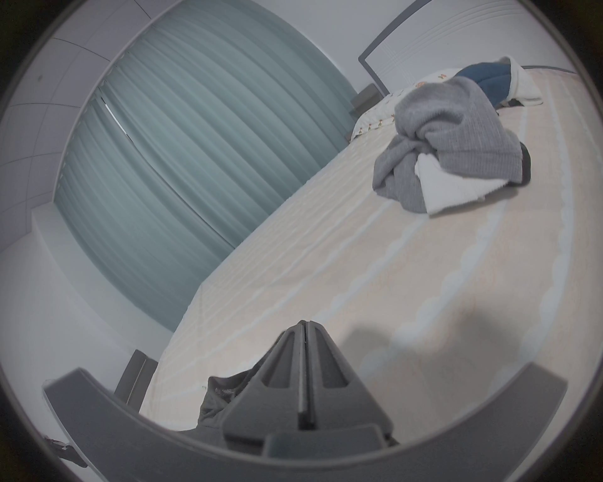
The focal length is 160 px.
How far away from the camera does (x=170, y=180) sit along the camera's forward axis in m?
1.079

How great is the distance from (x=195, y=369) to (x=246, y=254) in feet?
1.527

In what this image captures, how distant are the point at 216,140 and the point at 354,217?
1.305m

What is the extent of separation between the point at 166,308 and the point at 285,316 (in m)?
2.233

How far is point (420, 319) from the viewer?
0.102 m

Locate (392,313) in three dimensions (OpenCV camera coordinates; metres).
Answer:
(0.079, 0.062, 0.123)

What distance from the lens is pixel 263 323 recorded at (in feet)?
0.784

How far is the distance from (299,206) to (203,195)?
99.3cm

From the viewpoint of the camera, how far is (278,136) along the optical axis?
3.707 feet

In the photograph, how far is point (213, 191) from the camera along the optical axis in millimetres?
1174

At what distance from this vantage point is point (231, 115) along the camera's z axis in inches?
39.65

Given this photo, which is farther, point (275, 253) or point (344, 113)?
point (344, 113)

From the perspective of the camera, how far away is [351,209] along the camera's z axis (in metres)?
0.308

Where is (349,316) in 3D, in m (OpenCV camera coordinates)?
(0.048, 0.076, 0.152)

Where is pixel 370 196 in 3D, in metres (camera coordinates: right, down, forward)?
(0.130, -0.084, 0.289)

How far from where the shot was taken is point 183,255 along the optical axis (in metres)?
1.334

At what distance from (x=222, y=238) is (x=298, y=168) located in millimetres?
862

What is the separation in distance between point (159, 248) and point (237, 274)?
1.401 meters

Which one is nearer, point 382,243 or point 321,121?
point 382,243

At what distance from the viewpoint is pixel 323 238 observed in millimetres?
304

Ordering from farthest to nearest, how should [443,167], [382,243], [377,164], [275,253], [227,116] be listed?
[227,116], [275,253], [377,164], [382,243], [443,167]

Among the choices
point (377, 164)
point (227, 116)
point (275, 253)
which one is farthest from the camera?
point (227, 116)

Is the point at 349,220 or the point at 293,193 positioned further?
the point at 293,193
